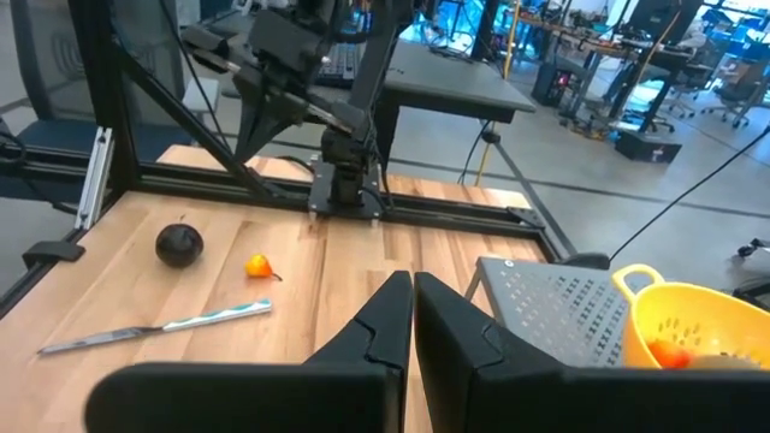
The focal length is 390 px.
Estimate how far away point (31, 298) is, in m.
0.443
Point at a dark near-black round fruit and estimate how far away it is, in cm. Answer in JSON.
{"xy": [181, 241], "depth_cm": 50.8}
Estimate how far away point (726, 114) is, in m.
5.227
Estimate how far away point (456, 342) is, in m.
0.066
